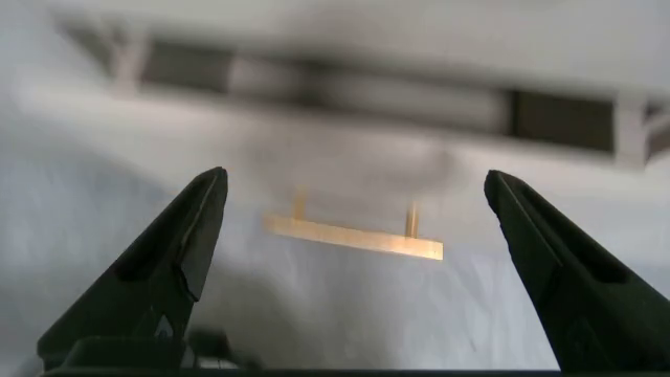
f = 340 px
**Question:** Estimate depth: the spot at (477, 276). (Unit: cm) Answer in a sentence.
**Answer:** Along the camera's viewing axis, the spot at (477, 276) is 65.0 cm out.

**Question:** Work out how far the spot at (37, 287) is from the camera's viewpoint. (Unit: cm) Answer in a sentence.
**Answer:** The spot at (37, 287) lies at roughly 66.4 cm from the camera.

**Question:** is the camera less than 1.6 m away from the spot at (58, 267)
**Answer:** yes

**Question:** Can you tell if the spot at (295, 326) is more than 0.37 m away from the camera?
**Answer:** yes

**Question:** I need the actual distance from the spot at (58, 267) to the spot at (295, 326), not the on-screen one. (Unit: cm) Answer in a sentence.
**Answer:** Measured in 3D, the distance from the spot at (58, 267) to the spot at (295, 326) is 48.6 cm.

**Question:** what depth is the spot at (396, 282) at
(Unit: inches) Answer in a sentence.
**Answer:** From the lens, the spot at (396, 282) is about 25.5 in away.

